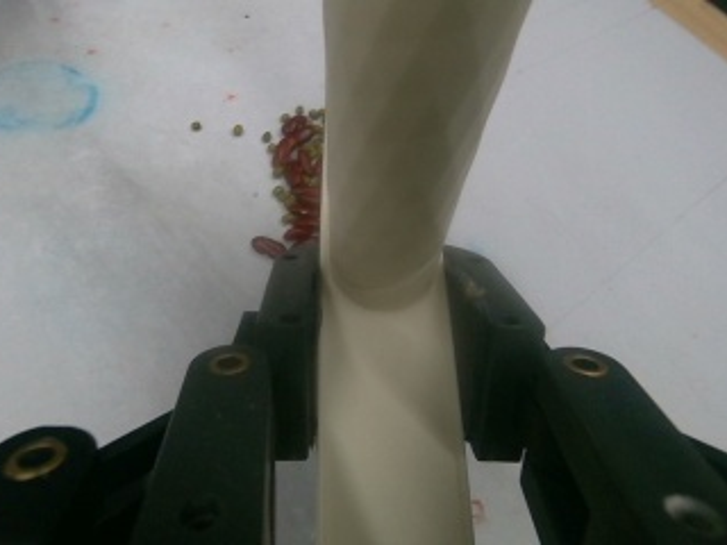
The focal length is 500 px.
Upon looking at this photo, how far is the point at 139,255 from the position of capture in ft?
0.63

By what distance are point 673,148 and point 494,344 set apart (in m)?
0.28

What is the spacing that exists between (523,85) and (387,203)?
0.25m

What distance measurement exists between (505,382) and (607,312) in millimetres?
173

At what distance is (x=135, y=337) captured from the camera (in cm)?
17.8

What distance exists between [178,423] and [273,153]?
185 mm

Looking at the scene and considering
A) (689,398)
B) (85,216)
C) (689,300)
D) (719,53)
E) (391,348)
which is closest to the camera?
(391,348)

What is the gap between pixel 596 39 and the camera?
1.080 feet

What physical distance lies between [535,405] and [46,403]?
0.16 meters

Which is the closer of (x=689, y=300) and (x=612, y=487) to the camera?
(x=612, y=487)

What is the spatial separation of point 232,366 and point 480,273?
1.98 inches

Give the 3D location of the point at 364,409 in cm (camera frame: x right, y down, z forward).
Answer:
(0.0, 2.3, 8.4)

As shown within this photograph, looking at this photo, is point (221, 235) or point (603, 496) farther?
point (221, 235)

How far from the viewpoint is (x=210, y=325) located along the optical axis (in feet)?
0.61

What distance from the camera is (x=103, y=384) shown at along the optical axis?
168 mm

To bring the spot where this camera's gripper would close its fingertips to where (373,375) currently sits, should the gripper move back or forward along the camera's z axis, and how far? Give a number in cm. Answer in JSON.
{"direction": "back", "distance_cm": 2.6}

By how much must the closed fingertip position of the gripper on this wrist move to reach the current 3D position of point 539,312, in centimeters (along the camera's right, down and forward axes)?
(7.4, 1.1, 10.8)

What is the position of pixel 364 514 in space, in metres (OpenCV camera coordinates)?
(0.000, 0.037, 0.075)

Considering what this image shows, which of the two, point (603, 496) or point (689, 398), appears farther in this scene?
point (689, 398)

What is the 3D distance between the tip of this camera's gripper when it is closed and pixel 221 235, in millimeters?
113

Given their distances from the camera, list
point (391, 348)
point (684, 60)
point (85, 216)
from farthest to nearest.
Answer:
point (684, 60) > point (85, 216) > point (391, 348)

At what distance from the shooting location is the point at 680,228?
264mm

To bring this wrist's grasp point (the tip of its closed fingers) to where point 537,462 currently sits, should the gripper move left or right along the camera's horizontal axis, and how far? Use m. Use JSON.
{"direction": "right", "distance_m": 0.023}

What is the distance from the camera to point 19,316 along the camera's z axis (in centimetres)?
17.2

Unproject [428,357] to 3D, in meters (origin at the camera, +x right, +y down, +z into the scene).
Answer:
(0.012, 0.015, 0.090)

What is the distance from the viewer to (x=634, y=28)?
345 millimetres

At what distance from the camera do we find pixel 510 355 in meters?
0.08
